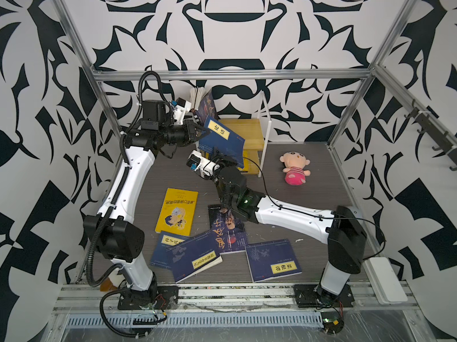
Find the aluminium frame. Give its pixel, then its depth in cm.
(371, 73), 93.4 cm
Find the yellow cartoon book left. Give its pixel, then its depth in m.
(177, 214), 0.945 m
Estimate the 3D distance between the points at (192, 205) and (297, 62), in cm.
77.6
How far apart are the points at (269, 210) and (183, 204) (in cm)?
52.3
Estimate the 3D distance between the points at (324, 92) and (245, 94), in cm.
38.0
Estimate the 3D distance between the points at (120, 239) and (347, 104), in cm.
116.1
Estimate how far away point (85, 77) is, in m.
0.94
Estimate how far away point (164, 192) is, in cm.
100.5
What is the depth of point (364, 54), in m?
0.91
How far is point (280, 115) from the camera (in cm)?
115.9
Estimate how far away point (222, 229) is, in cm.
90.5
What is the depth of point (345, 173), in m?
1.17
